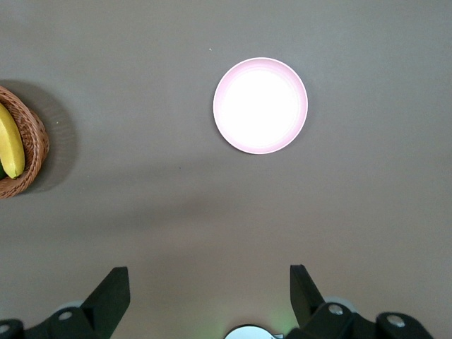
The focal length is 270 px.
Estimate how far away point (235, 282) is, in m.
0.678
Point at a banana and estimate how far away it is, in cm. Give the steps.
Location: (10, 144)
Endpoints: (12, 117), (12, 178)
Span in the image = 178 - 117 = 61 px
Actual span: about 12.8 cm
Distance from the camera = focal length * actual span / span in the image = 270 * 12.8 / 61 = 56.7 cm
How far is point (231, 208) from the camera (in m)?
0.640
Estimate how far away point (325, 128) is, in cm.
60.0
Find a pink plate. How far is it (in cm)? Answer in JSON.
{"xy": [260, 105], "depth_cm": 58.4}
